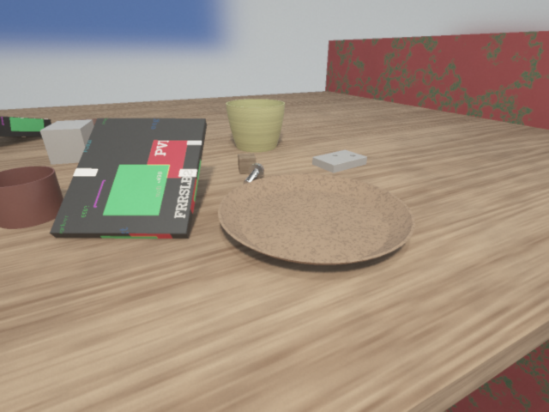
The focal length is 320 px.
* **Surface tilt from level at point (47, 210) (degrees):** 90
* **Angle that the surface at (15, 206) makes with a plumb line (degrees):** 0
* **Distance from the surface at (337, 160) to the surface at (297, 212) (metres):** 0.159
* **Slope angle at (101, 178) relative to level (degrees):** 33
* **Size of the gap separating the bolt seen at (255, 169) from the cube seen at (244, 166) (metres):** 0.010
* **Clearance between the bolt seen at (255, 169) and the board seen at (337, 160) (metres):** 0.085
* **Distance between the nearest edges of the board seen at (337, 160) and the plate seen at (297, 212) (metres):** 0.057
